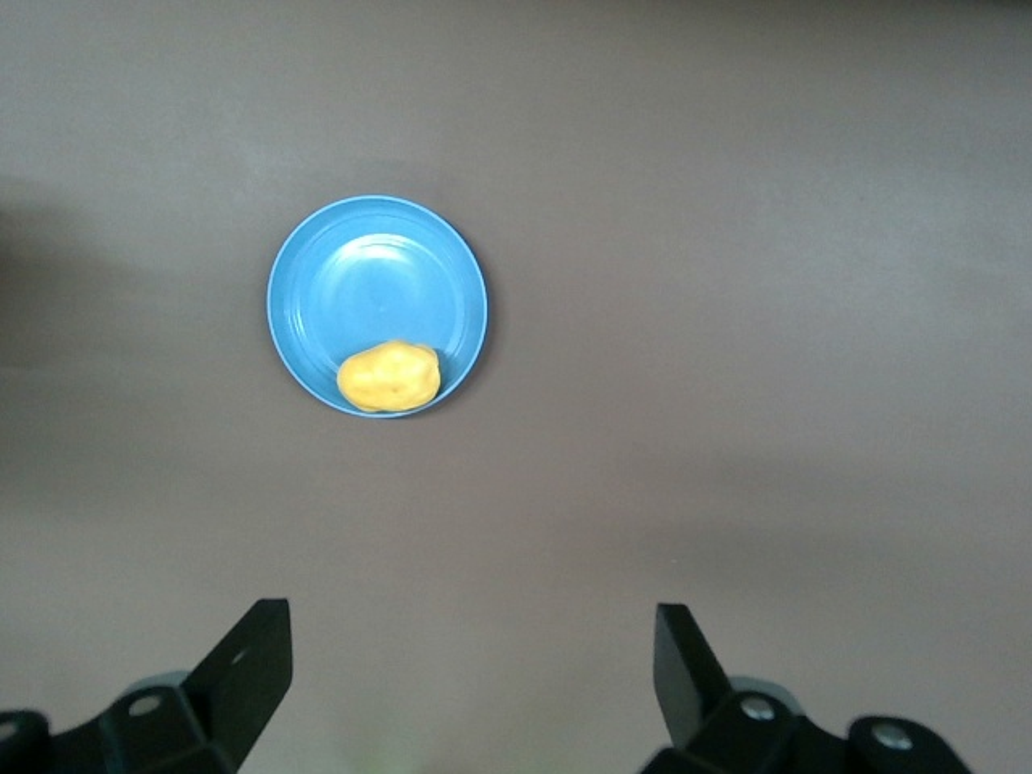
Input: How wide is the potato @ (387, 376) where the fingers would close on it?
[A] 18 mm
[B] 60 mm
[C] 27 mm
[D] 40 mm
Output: B
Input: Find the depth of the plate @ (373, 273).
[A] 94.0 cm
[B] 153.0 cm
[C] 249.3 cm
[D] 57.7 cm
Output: D
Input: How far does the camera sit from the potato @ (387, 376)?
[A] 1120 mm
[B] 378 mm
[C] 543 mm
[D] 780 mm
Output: C
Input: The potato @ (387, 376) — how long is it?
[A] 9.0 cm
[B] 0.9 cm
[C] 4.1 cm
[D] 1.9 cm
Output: A
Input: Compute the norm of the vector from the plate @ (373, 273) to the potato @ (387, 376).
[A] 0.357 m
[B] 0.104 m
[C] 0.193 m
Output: B
